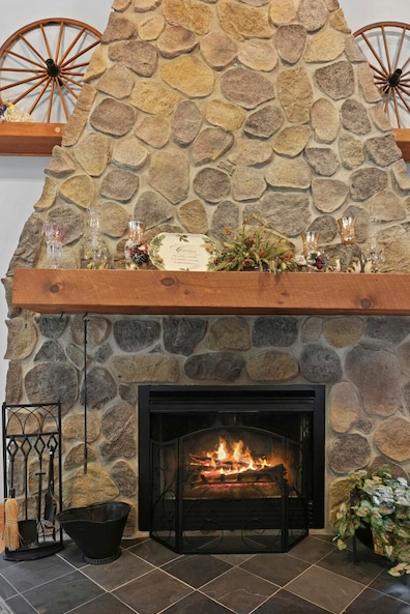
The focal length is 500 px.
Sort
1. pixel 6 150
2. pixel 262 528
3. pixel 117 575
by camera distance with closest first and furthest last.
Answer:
pixel 117 575, pixel 262 528, pixel 6 150

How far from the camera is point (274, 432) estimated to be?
253 cm

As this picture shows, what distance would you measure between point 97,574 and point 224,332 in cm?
128

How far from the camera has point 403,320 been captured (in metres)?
2.61

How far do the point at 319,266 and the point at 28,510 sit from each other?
187 centimetres

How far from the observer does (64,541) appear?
241 cm

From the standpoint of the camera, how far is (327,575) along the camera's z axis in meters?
2.04

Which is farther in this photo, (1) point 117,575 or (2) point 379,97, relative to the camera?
(2) point 379,97

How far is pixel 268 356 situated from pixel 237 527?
885 millimetres

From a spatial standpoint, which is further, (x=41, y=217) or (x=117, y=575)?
(x=41, y=217)

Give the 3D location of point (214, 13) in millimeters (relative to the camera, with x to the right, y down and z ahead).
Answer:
(53, -1445, 2660)

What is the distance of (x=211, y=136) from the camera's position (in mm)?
2609

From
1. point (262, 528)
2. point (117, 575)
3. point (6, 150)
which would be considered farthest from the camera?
point (6, 150)

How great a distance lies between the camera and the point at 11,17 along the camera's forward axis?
3382 millimetres

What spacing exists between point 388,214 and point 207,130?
101 cm

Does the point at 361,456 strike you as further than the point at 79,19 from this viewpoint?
No

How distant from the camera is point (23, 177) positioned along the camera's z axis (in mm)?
3334

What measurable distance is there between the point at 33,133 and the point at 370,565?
9.52 ft

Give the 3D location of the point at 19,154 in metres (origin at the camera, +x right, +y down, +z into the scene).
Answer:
(-1.17, -0.94, 3.31)

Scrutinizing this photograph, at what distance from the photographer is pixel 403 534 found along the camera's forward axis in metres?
2.02

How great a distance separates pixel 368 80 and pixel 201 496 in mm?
2277

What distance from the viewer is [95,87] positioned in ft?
8.56

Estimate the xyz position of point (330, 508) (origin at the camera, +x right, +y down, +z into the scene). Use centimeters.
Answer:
(65, 104, 248)
